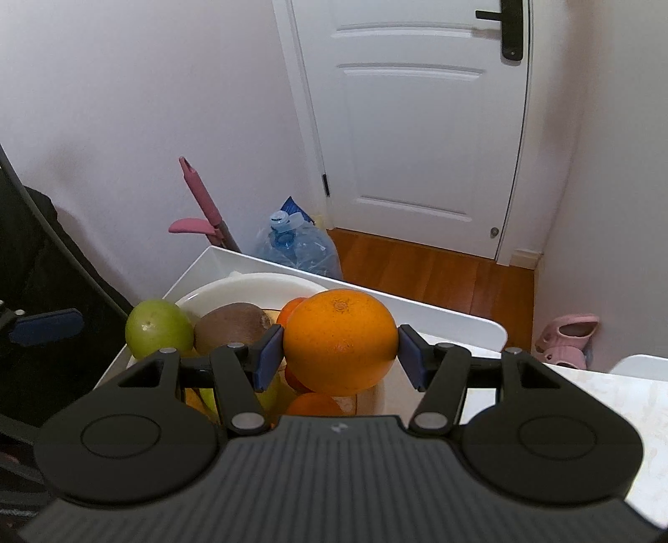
(1) What is the depth value of the spot at x=406, y=346?
Solution: 0.118 metres
(2) i need the depth for the spot at x=494, y=291
Solution: 1.127 metres
(3) Depth reading at the spot at x=115, y=238?
Solution: 0.584 metres
(4) the spot at x=343, y=298 vs the spot at x=545, y=48, which is further away
Solution: The spot at x=545, y=48
